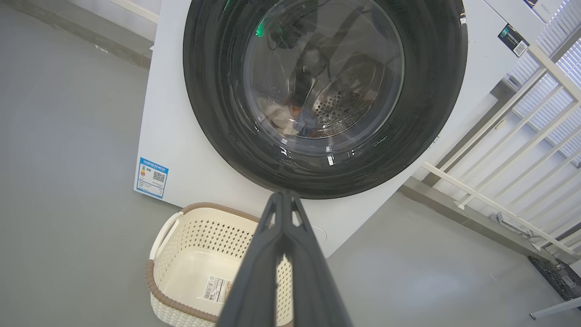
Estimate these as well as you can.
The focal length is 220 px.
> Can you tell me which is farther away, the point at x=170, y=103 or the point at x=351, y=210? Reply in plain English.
I think the point at x=351, y=210.
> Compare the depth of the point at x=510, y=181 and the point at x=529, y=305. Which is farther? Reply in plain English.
The point at x=510, y=181 is the farther one.
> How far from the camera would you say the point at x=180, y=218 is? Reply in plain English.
Close to 425 mm.
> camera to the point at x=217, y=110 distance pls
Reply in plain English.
It's 397 mm away.
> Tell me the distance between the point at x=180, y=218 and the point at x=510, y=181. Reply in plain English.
They're about 1647 mm apart.
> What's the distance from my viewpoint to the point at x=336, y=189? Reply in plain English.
Approximately 465 mm.
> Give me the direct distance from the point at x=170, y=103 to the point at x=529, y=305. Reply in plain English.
1739 mm or so.
